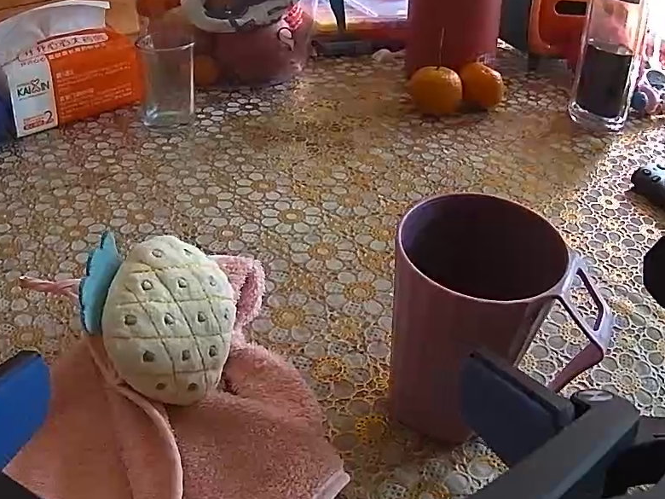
Which way should the gripper drift, left or right, to bump into the purple cup?
(1) left
(2) right
(2)
If a detector's box for the purple cup landed squarely on the cream pineapple toy, is the box displaced to the right or left of where it belongs?
(1) left
(2) right
(1)
If someone wrongly assumed the jar and the purple cup were equally far from the camera, would they underestimate or overestimate how big the jar is compared with the purple cup?
(1) underestimate
(2) overestimate
(1)
Would a gripper entering from the left border of the photo reach the pink towel near (196, 446) sooner than one entering from the right border?
(1) no
(2) yes
(2)
With only the camera's flash lighting them and equally reflective surfaces, which should I tell someone will look dimmer, the jar or the purple cup?
(1) the purple cup
(2) the jar
(2)
Which way must the camera pan, right or left, for the cream pineapple toy to leave the frame without ever passing the middle?
(1) right
(2) left
(1)
